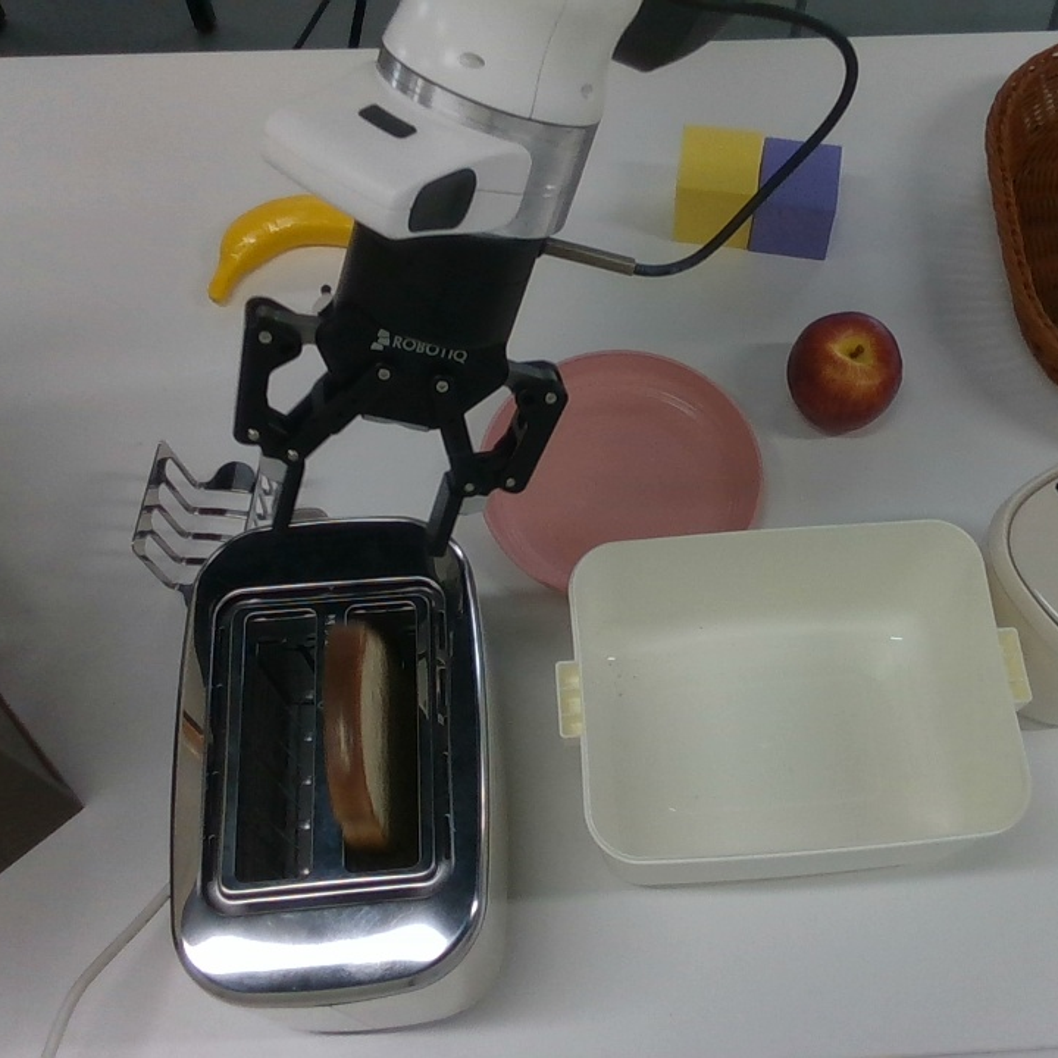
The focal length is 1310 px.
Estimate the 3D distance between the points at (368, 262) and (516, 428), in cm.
11.1
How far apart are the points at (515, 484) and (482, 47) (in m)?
0.205
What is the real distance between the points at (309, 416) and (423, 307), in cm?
8.3
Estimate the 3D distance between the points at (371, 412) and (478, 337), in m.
0.067
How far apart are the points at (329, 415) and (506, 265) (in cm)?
10.5
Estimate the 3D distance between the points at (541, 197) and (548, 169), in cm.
1.1
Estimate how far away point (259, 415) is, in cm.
55.6
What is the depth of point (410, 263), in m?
0.510
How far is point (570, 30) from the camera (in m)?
0.466
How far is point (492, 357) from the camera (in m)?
0.566
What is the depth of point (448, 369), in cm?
56.4
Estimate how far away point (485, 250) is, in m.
0.512
